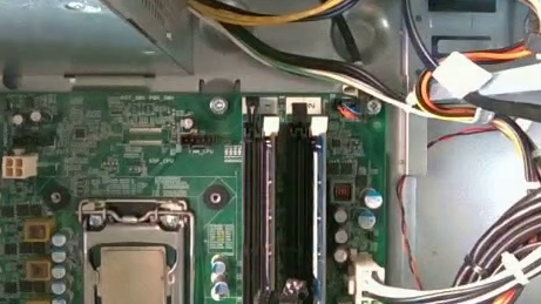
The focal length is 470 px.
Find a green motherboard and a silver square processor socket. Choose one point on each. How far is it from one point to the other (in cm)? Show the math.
Green motherboard: at (22, 277), depth ≈ 21.9 cm
Silver square processor socket: at (132, 271), depth ≈ 21.4 cm
Difference in the image plane ≈ 5.3 cm
Depth difference = 21.9 - 21.4 = 0.5 cm
Total distance = sqrt(difference in the image plane^2 + depth difference^2) = sqrt(5.3^2 + 0.5^2) = 5.3 cm
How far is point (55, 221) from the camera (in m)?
0.218
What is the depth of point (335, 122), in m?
0.220
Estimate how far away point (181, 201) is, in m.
0.216
